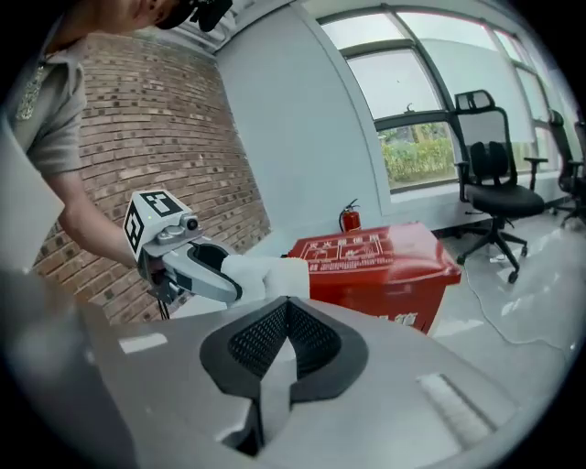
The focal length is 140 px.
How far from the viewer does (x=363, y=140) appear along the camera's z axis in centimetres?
85.6

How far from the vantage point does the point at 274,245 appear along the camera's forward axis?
4.550 ft

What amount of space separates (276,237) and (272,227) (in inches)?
4.75

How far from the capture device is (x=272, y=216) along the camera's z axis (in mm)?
1431

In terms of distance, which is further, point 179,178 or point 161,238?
point 179,178

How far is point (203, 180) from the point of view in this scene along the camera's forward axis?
2.727 feet

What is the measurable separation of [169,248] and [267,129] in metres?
1.327

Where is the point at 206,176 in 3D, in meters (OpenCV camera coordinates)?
(-0.589, -0.371, 0.852)

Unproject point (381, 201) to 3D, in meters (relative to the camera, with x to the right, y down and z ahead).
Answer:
(0.710, -0.215, 0.965)

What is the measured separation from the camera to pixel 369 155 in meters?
0.881

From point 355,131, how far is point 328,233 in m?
0.869

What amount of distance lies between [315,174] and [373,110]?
2.819ft

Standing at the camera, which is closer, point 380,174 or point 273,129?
point 380,174

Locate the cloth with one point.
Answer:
(266, 274)

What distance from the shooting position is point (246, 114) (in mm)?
1093

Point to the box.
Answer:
(375, 260)

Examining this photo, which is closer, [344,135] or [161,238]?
[161,238]

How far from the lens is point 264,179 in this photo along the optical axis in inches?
51.34

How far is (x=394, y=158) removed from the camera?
3.457 ft
